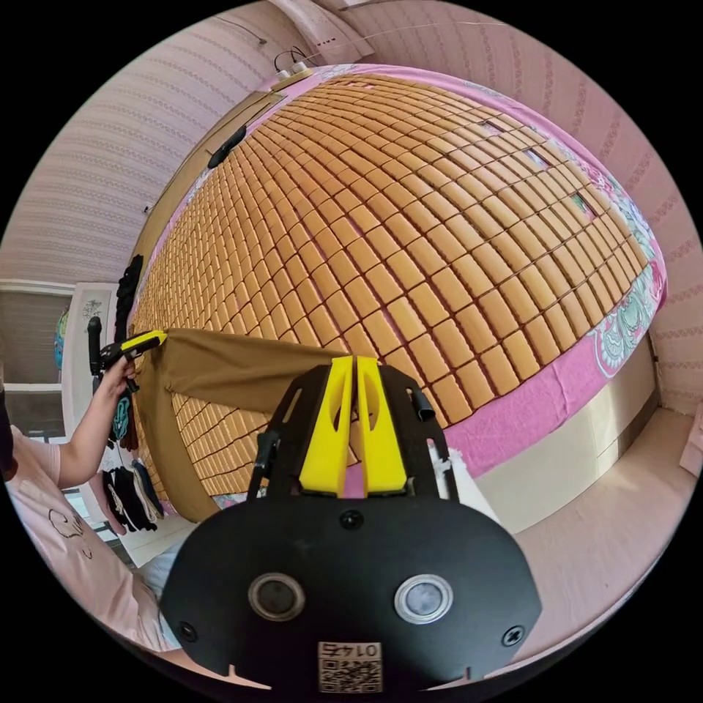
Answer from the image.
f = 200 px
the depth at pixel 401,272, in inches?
It's about 7.2 in away.
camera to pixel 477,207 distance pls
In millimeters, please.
Looks like 149 mm.
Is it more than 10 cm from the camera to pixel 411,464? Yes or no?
no
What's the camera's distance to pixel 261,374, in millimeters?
I'd say 243 mm.
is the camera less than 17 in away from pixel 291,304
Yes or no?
yes
